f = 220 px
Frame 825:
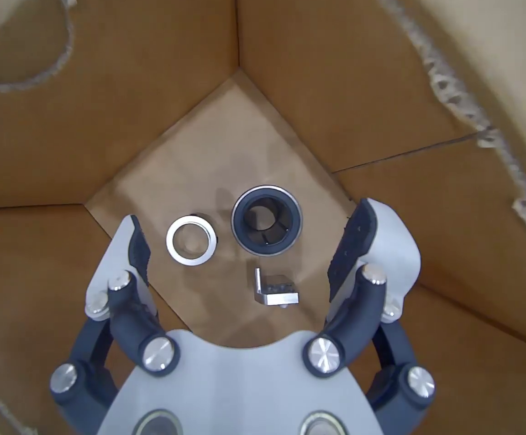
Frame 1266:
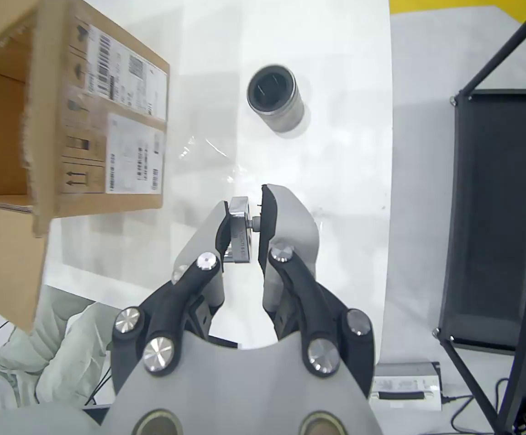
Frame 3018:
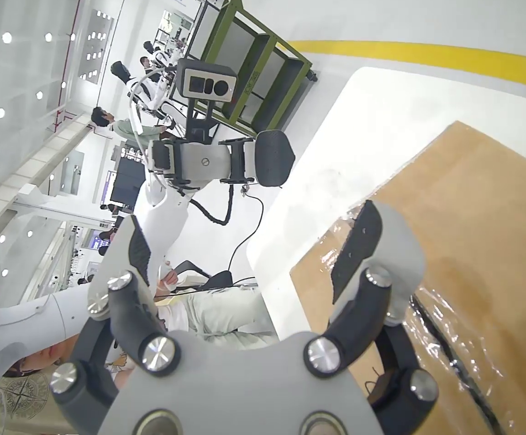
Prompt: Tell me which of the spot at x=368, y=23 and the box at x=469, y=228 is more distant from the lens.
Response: The spot at x=368, y=23

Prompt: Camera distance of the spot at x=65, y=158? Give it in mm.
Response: 5104 millimeters

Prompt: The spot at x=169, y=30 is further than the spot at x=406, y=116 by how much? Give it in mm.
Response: 4321 millimeters

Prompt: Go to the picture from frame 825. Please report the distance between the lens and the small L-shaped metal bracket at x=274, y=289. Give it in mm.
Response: 217 millimeters

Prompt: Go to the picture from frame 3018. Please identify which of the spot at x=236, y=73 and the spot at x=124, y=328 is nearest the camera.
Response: The spot at x=124, y=328

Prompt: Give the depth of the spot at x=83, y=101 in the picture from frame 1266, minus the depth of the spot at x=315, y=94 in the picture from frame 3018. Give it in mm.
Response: -1252 millimeters

